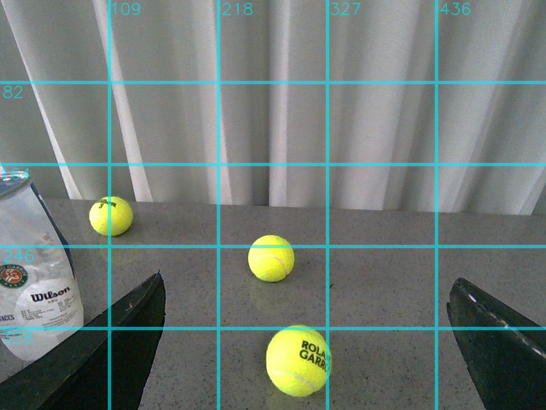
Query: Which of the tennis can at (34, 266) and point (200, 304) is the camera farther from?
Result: Point (200, 304).
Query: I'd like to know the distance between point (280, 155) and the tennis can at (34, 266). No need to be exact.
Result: 44 cm.
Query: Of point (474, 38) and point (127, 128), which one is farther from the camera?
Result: Point (127, 128).
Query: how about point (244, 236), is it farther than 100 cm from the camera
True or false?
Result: False.
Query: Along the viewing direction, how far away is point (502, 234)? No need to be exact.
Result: 63 cm.
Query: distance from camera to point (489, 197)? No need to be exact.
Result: 72 cm.
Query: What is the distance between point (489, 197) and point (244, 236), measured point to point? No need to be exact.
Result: 53 cm.
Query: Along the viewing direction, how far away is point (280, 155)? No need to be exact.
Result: 65 cm.
